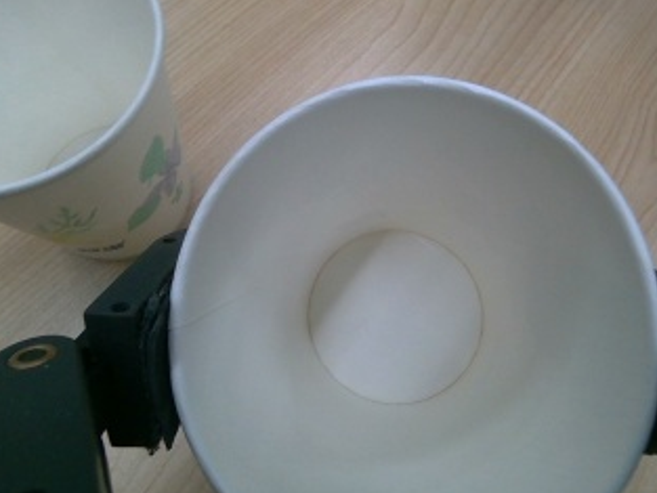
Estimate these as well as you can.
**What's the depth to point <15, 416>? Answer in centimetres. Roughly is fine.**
Its depth is about 5 cm.

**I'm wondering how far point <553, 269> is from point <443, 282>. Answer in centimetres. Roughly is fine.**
Somewhere around 4 cm.

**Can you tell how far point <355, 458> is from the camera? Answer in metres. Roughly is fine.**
0.09 m or so.

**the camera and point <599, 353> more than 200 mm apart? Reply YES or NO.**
NO

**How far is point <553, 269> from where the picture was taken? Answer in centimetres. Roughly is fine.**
Somewhere near 8 cm.

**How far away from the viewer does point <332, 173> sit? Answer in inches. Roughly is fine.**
It's roughly 4 in from the lens.

